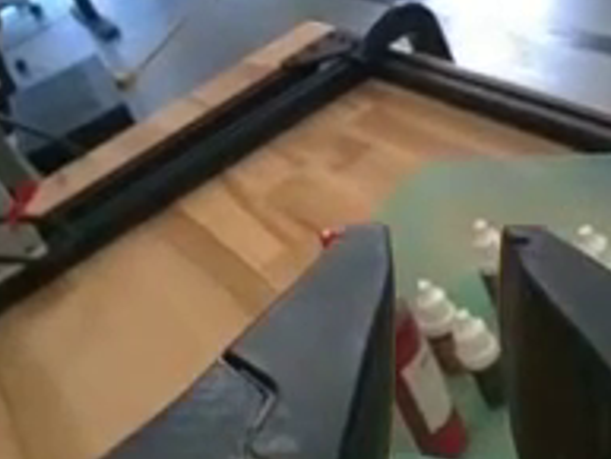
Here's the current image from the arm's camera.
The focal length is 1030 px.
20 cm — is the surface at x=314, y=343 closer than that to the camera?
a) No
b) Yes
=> b)
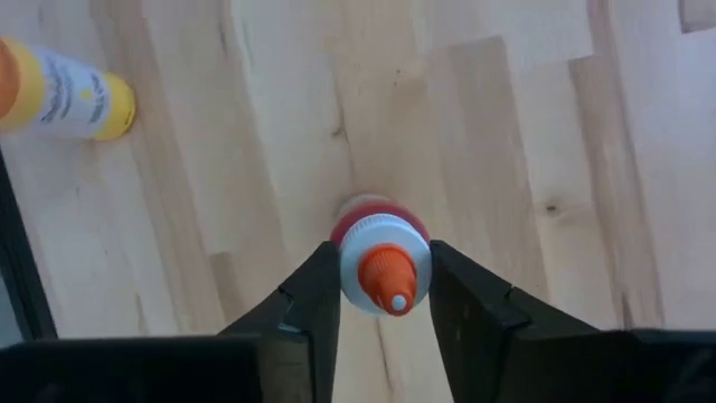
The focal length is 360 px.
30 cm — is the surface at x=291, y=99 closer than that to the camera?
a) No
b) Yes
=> b)
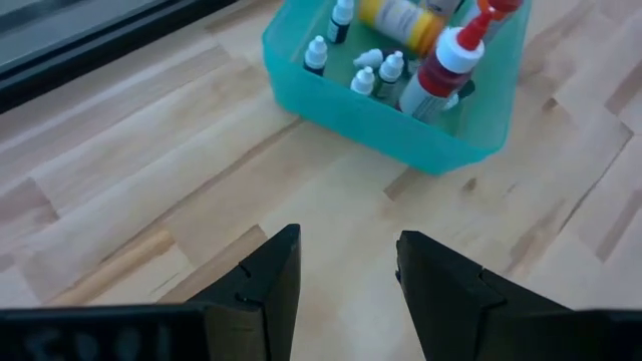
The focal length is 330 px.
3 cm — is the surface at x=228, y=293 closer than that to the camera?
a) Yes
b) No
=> b)
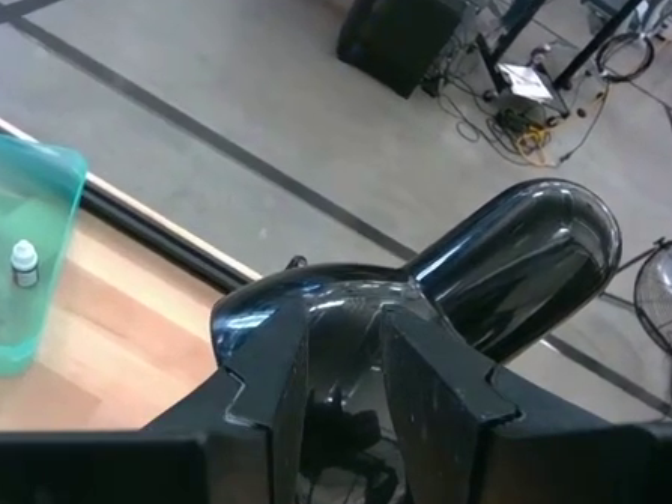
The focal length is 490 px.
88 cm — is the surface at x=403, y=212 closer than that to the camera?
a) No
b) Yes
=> a)
